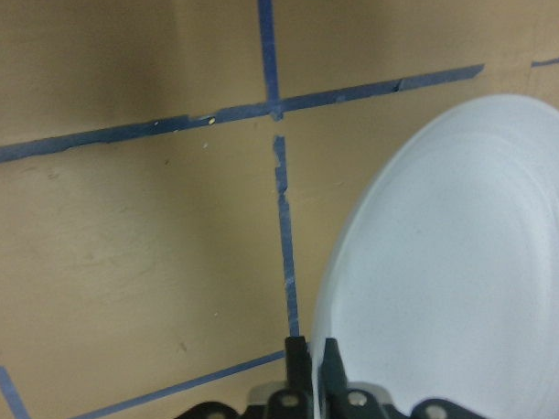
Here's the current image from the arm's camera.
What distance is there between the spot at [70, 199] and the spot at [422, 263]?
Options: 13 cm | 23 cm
23 cm
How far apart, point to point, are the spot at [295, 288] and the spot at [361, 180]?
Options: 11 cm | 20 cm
11 cm
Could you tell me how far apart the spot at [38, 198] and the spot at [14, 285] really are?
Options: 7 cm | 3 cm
7 cm
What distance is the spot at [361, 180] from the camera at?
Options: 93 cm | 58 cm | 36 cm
36 cm
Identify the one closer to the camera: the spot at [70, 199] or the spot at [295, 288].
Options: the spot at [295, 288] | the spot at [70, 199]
the spot at [70, 199]
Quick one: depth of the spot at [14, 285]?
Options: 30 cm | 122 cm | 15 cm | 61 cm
30 cm
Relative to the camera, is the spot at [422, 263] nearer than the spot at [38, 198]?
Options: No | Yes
Yes
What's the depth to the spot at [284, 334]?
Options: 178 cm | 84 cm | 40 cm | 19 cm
40 cm
